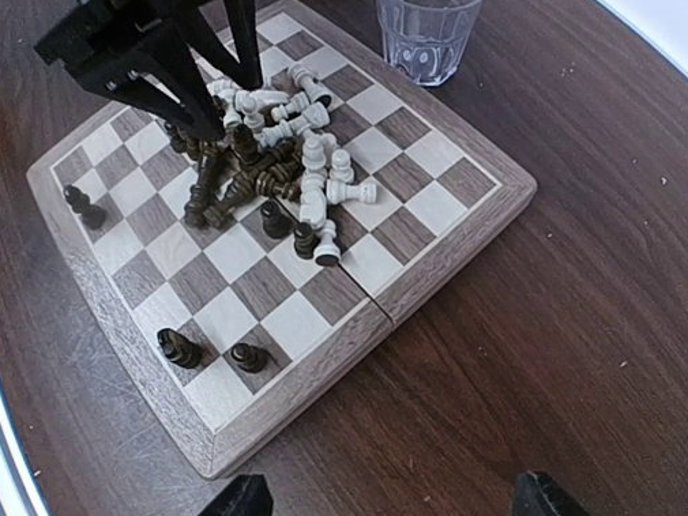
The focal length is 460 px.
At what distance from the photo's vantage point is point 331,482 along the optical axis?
9.93 inches

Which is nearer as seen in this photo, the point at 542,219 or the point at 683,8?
the point at 542,219

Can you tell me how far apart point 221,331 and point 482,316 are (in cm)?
16.4

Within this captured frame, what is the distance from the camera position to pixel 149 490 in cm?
25.0

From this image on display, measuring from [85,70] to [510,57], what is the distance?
1.163ft

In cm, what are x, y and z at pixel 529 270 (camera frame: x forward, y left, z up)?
(30.0, -12.7, -0.9)

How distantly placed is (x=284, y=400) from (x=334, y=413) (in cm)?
3.7

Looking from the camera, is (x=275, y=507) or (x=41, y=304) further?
(x=41, y=304)

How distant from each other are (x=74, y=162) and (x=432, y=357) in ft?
0.999

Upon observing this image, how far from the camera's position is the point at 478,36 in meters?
0.395

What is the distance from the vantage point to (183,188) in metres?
0.305

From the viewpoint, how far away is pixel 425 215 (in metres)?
0.290

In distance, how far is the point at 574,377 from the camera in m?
0.270

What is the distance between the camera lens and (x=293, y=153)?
11.87 inches

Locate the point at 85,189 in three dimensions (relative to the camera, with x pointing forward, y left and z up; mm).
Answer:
(309, 195, 50)

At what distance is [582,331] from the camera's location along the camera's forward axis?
0.281 metres

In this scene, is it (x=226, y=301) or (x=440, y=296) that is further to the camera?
(x=440, y=296)
